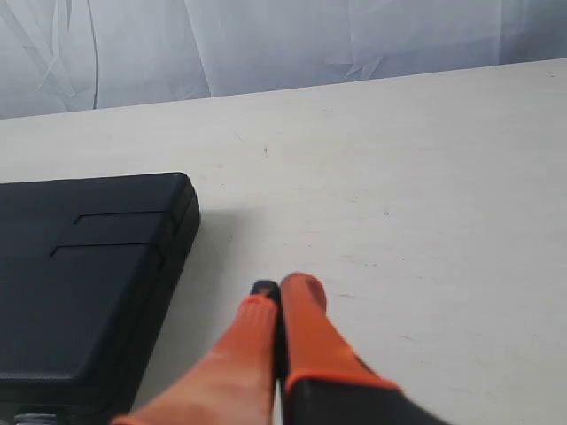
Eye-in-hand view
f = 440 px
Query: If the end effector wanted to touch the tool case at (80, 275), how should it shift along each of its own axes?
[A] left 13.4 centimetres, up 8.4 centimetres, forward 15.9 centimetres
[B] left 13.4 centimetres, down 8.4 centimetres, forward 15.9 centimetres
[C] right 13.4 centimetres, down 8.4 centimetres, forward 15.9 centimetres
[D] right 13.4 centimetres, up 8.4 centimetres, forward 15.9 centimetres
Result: B
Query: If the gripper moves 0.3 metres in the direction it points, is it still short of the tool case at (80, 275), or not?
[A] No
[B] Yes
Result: A
